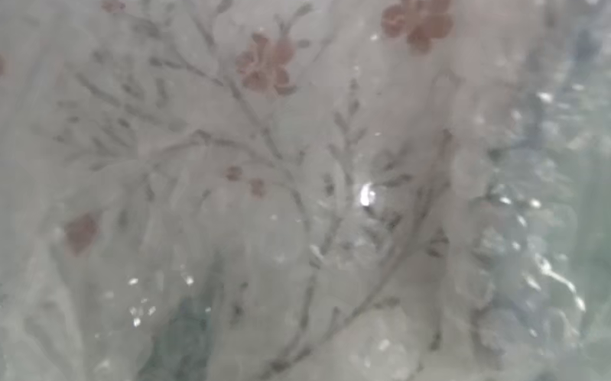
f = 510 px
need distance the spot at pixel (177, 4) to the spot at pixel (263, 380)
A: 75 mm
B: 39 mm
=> A
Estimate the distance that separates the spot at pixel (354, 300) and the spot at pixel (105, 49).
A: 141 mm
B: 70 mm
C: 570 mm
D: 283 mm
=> B
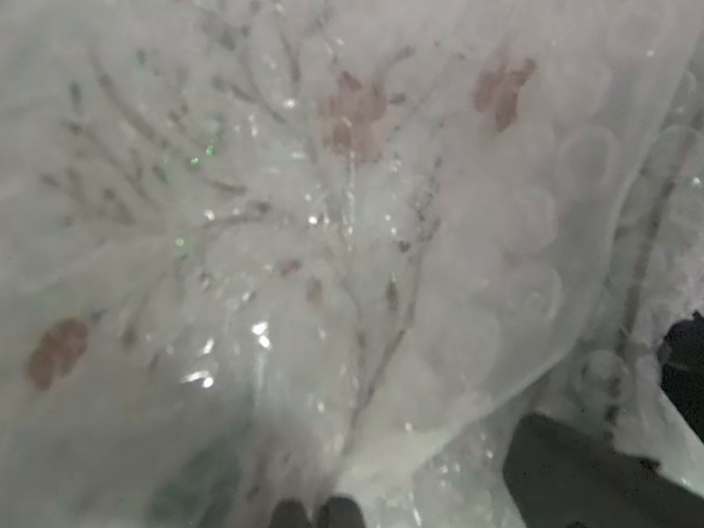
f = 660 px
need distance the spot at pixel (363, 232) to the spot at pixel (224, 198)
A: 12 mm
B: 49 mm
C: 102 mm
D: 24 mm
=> D
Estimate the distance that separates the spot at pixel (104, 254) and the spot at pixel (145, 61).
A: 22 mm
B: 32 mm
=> A
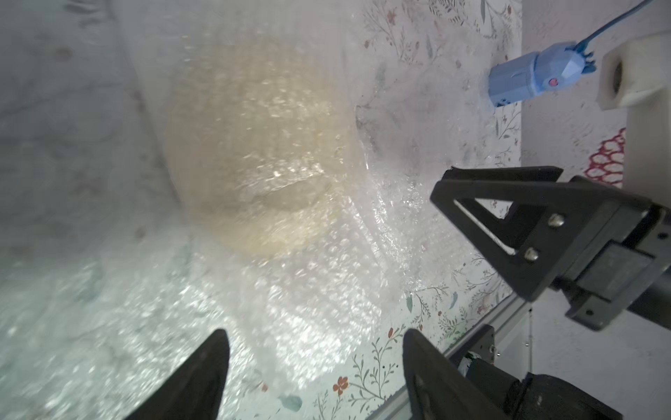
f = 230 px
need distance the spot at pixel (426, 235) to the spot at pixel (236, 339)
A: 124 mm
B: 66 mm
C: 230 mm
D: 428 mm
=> C
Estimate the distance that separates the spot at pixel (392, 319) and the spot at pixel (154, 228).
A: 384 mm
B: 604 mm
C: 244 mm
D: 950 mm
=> C
